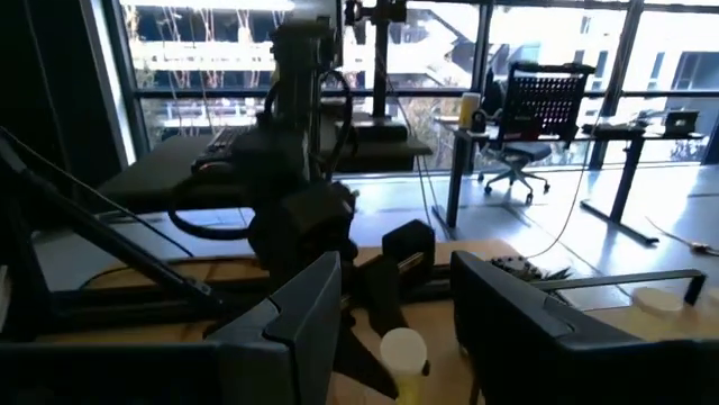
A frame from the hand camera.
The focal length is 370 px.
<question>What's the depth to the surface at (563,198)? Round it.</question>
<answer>About 336 centimeters.</answer>
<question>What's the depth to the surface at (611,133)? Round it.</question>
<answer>About 237 centimeters.</answer>
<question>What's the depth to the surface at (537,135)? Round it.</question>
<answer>About 223 centimeters.</answer>
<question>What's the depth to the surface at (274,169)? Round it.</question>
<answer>About 29 centimeters.</answer>
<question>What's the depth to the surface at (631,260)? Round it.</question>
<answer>About 233 centimeters.</answer>
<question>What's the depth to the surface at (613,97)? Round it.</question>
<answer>About 362 centimeters.</answer>
